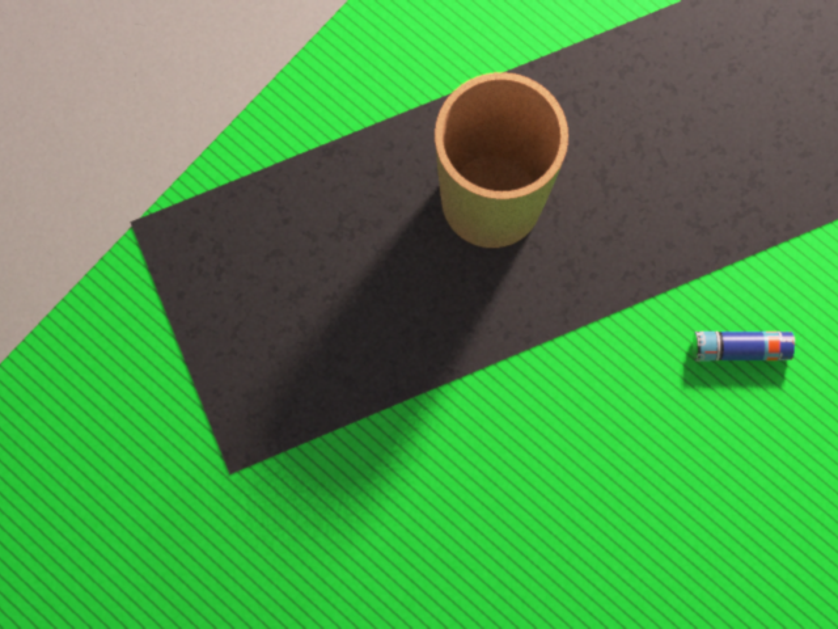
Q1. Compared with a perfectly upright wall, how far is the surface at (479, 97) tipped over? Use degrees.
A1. 2

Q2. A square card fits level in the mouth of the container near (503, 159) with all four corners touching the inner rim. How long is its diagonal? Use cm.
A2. 8

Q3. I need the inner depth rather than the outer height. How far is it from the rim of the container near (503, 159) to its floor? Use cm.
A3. 14

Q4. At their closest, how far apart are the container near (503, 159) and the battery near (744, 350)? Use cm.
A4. 14

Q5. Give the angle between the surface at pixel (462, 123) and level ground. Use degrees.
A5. 88

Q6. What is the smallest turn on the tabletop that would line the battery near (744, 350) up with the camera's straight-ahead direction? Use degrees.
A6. 89

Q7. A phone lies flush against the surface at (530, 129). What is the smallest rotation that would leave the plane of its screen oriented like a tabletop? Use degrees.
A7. 88

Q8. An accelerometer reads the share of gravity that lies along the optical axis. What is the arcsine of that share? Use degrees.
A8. 77

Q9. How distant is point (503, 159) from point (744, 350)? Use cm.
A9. 23

